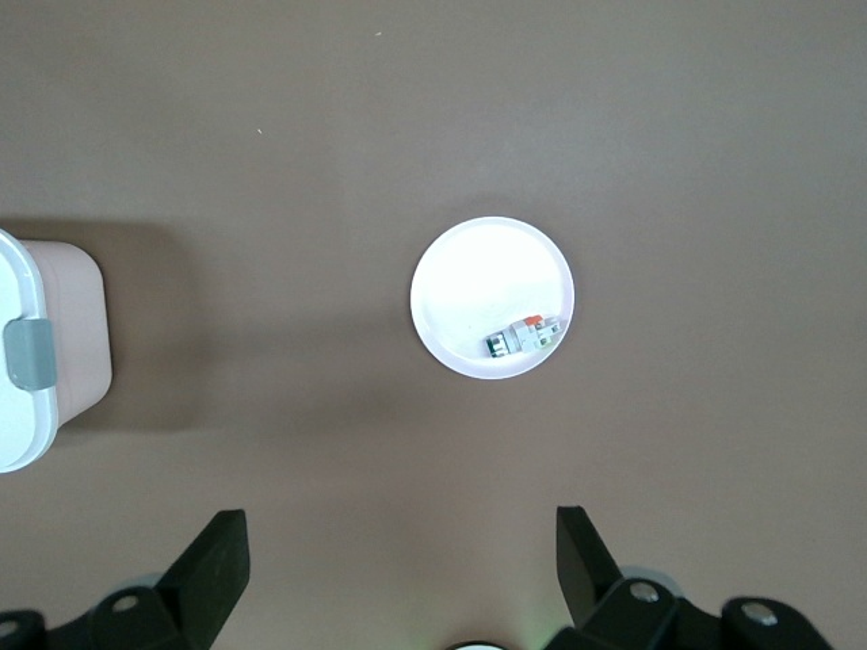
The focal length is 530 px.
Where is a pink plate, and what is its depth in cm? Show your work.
Position in the image: (468, 290)
Edges: (434, 356), (551, 240)
Apparent span = √((551 − 434)² + (356 − 240)²) = 165 px
Actual span ≈ 18.7 cm
Depth = focal length × actual span / apparent span = 530 × 18.7 / 165 = 60.1 cm
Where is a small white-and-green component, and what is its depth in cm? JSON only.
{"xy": [522, 336], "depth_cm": 58.9}
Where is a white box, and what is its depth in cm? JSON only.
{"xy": [35, 339], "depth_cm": 46.3}
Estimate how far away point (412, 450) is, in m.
0.64
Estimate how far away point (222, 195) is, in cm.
59.2
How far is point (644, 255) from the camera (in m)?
0.60
